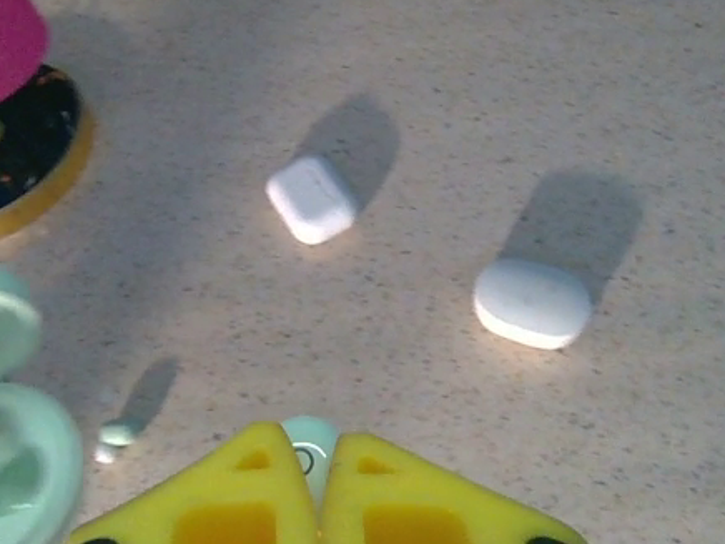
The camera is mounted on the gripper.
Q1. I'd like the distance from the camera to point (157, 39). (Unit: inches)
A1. 19.8 inches

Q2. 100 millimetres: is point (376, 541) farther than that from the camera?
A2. nope

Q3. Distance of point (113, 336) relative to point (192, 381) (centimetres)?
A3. 5.9 centimetres

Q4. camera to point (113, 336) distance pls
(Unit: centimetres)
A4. 38.2 centimetres

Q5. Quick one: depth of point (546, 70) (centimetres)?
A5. 45.4 centimetres

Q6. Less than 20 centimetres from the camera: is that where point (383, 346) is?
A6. nope

